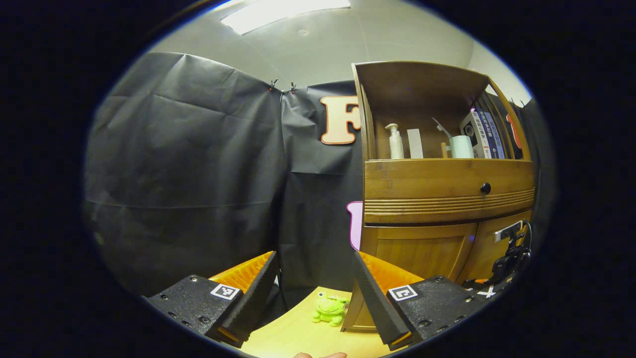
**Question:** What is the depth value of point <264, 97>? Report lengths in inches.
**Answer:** 28.7 inches.

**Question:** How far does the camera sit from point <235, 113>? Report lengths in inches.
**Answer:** 22.0 inches.

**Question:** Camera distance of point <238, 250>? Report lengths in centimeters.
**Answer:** 47.0 centimeters.

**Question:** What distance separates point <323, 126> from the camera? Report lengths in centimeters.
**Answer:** 82.2 centimeters.

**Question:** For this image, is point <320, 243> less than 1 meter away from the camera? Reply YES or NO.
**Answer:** YES.

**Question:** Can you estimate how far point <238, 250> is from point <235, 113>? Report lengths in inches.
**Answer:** 24.4 inches.

